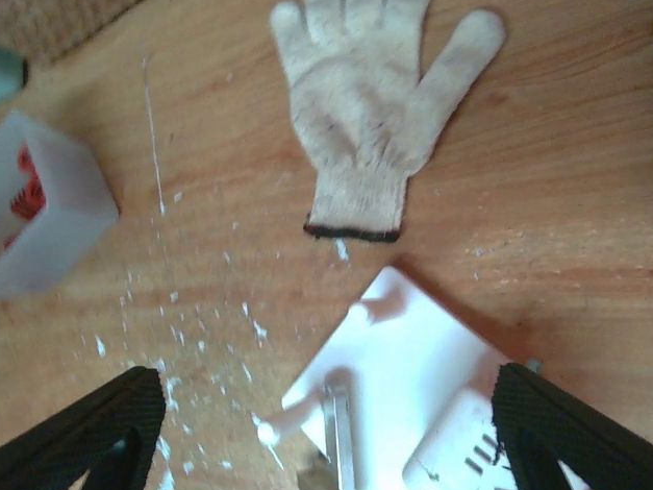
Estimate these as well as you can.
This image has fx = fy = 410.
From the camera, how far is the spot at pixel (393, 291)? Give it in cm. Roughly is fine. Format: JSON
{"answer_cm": 25}
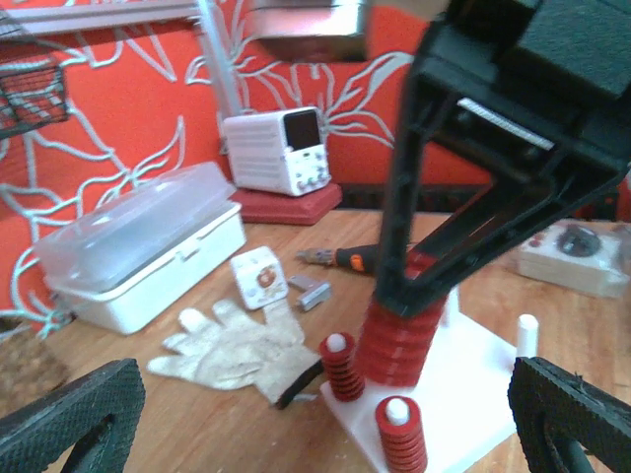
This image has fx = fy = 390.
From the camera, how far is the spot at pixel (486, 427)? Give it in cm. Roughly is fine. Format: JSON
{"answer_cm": 28}
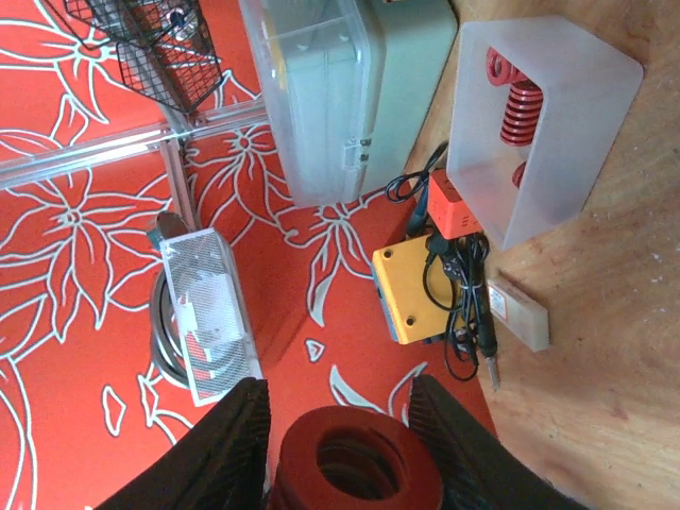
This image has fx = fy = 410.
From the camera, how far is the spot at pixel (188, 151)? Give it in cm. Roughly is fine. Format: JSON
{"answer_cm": 82}
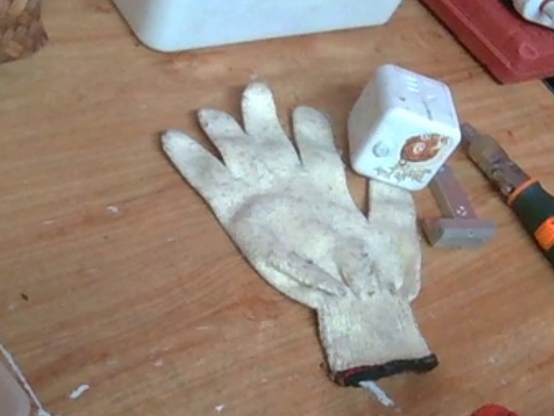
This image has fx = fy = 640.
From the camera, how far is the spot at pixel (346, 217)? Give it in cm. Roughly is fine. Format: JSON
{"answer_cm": 41}
